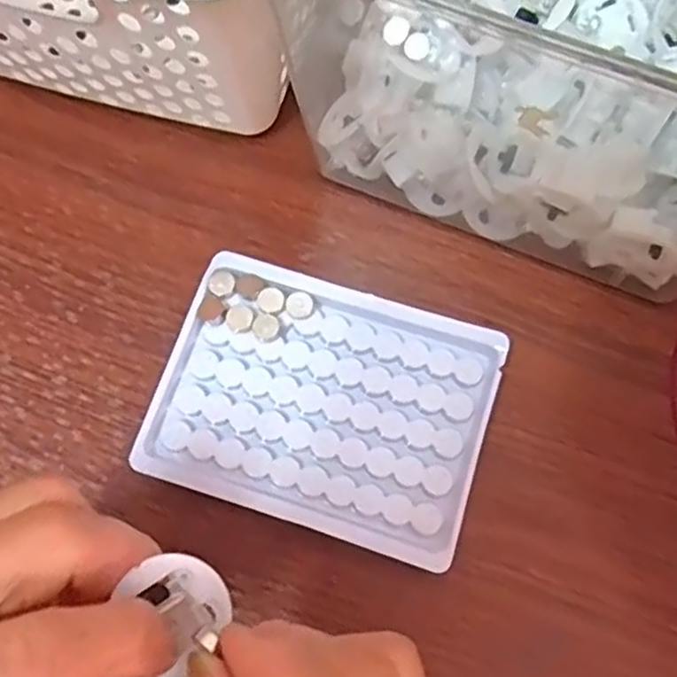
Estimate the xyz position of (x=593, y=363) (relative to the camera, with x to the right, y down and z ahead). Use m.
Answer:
(0.112, 0.011, 0.310)

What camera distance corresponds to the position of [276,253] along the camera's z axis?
329 millimetres

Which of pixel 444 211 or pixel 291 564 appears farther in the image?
pixel 444 211

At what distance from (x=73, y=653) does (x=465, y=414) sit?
172 mm

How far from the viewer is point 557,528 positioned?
284 millimetres

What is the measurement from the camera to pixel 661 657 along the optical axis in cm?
27.2

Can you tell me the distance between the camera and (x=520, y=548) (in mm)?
282

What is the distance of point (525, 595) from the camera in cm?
27.7

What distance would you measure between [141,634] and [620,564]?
197 millimetres

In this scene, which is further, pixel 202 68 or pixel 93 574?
pixel 202 68

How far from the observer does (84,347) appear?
1.013 ft

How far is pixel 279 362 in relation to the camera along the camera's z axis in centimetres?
29.0

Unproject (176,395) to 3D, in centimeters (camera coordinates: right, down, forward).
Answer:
(-6.6, 2.3, 28.7)

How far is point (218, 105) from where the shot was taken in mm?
304

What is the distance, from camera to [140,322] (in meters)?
0.312

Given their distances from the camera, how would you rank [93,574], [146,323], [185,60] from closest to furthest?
[93,574], [185,60], [146,323]

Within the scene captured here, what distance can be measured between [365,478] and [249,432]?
50 millimetres

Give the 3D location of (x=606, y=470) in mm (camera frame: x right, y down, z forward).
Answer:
(111, 55, 292)

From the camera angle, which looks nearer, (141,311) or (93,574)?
(93,574)

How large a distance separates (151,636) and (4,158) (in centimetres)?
25.3

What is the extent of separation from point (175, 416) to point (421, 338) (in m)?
0.106

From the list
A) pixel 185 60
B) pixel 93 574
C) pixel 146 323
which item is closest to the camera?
pixel 93 574
